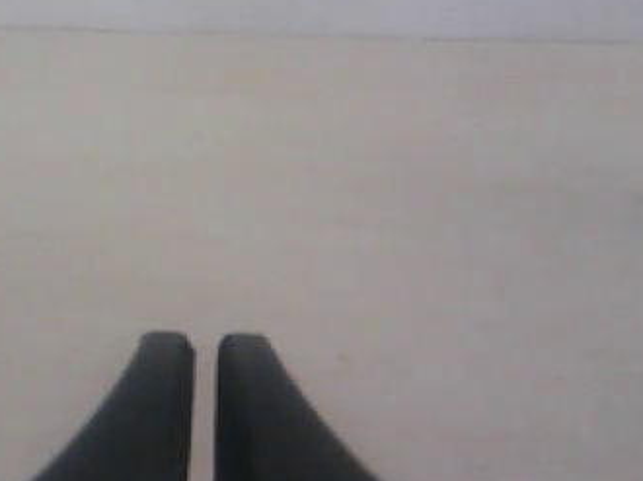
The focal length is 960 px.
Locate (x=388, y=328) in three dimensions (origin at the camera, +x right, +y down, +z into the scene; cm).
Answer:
(3.0, 3.9, 44.4)

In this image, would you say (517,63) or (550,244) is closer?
(550,244)

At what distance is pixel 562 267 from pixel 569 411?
96 millimetres

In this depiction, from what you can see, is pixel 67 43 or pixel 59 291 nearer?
pixel 59 291

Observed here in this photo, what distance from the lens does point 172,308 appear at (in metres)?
0.453

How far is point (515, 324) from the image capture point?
44.8cm

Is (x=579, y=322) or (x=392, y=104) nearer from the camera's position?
(x=579, y=322)

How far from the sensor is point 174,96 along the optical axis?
63.2cm

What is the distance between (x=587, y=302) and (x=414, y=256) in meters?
0.082

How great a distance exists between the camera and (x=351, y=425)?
1.297ft

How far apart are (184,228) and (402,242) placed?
114 millimetres

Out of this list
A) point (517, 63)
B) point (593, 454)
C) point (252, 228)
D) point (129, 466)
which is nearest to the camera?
point (129, 466)

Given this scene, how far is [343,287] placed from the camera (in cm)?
46.7

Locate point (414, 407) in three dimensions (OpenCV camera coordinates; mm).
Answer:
(37, 68, 404)

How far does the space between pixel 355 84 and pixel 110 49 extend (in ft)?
0.622

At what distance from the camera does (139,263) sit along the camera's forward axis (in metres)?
0.480

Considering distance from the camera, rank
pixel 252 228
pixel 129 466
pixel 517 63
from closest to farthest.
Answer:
pixel 129 466 → pixel 252 228 → pixel 517 63

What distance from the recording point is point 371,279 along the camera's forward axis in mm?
473

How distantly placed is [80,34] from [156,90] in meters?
0.123

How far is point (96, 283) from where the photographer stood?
467 millimetres

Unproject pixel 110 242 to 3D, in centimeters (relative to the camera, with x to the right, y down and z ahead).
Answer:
(-11.1, 0.1, 49.5)

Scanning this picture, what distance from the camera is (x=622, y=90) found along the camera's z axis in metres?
0.635

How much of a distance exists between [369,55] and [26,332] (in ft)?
1.131
